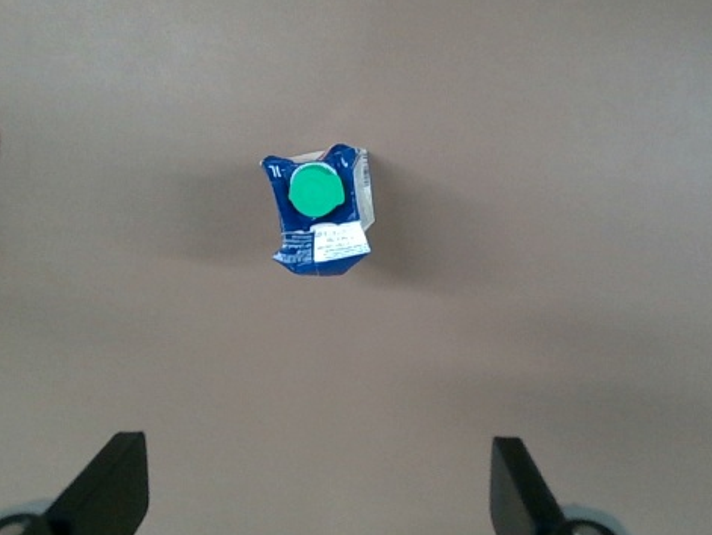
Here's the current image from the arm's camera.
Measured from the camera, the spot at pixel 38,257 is 576 mm away.
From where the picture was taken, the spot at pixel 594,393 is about 580 mm away.
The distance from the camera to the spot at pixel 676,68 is 518 mm.
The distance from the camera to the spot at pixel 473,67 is 525 mm.
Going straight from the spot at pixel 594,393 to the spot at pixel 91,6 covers 606 mm.
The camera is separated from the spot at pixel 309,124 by 541 mm.
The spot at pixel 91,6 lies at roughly 528 mm from the camera.
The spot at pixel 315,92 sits 535 mm from the camera.
